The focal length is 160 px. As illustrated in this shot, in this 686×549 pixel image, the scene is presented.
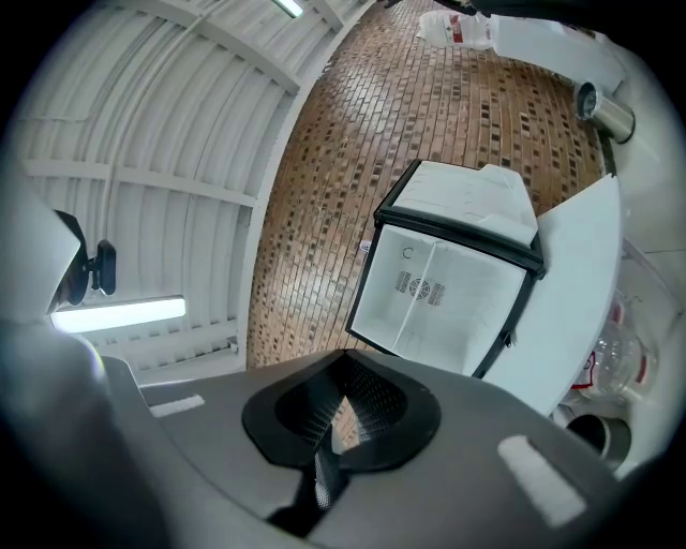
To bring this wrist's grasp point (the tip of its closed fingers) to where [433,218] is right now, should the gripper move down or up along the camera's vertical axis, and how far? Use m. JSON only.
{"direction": "up", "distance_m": 0.185}

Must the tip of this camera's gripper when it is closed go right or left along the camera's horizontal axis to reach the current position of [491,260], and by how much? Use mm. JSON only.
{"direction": "right", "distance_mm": 373}

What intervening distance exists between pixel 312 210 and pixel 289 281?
1.870ft

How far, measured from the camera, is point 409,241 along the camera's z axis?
0.62 metres

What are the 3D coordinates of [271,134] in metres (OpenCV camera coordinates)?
(-0.872, -1.642, 1.496)

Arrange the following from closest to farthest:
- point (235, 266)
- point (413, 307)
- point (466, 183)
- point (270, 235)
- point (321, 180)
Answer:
1. point (466, 183)
2. point (413, 307)
3. point (321, 180)
4. point (270, 235)
5. point (235, 266)

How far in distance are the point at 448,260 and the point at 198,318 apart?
8.376ft

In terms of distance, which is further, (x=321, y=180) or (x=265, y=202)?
(x=265, y=202)

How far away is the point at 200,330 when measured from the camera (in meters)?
1.58

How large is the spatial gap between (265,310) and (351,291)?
3.233 feet

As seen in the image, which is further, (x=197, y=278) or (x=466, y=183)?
(x=197, y=278)

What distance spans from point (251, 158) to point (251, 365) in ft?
8.34

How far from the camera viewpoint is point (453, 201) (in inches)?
15.46

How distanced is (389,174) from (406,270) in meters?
0.57

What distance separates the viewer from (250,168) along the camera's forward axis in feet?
5.01

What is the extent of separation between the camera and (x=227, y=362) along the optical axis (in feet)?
5.97

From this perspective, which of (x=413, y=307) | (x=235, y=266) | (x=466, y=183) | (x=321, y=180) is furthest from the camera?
(x=235, y=266)

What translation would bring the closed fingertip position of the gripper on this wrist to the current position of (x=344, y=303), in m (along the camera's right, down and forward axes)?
(0.008, 0.150, 0.879)

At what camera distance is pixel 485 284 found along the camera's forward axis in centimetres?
47.5

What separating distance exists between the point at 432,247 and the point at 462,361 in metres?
0.43

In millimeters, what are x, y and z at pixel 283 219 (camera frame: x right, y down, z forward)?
(-510, -436, 1271)

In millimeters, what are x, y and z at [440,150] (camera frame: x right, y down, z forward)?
(498, -629, 651)

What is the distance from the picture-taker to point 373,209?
2.844 feet

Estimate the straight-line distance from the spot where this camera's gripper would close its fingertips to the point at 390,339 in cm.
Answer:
51.2

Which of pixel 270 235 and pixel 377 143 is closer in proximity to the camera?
pixel 377 143

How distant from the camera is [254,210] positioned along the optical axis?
154.0 cm

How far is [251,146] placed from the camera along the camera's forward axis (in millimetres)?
1413
